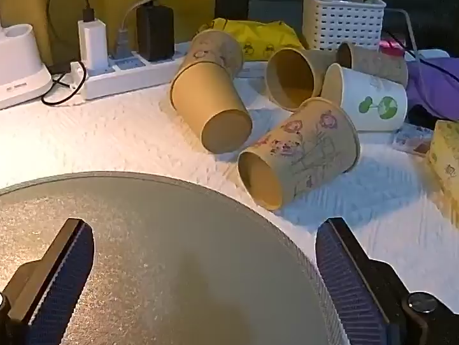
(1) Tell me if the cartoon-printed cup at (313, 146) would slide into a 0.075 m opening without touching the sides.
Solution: yes
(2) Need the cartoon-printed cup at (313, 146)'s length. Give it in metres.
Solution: 0.102 m
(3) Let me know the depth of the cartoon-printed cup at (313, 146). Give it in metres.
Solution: 0.293 m
